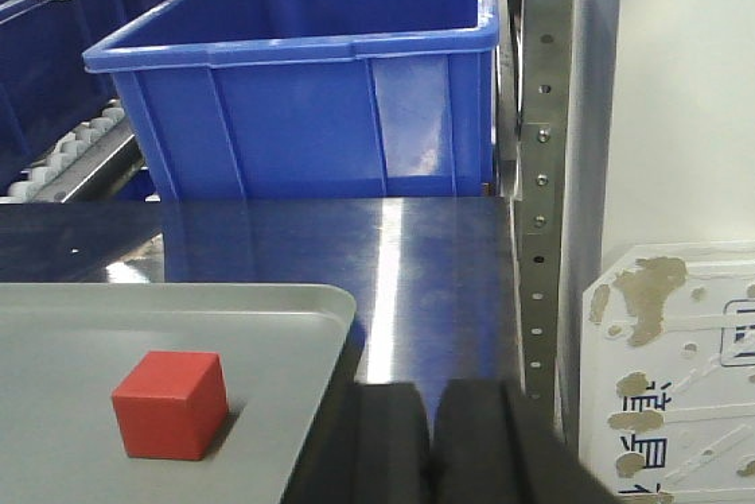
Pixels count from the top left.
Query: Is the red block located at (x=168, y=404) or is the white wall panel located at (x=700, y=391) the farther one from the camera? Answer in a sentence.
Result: Looking at the red block located at (x=168, y=404) and the white wall panel located at (x=700, y=391), the one further back is the white wall panel.
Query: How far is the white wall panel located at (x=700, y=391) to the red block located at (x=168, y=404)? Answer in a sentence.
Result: The direct distance between the white wall panel located at (x=700, y=391) and the red block located at (x=168, y=404) works out to 0.783 metres.
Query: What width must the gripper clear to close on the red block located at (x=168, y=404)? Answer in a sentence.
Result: A gripper closing on the red block located at (x=168, y=404) needs an opening of about 0.054 metres.
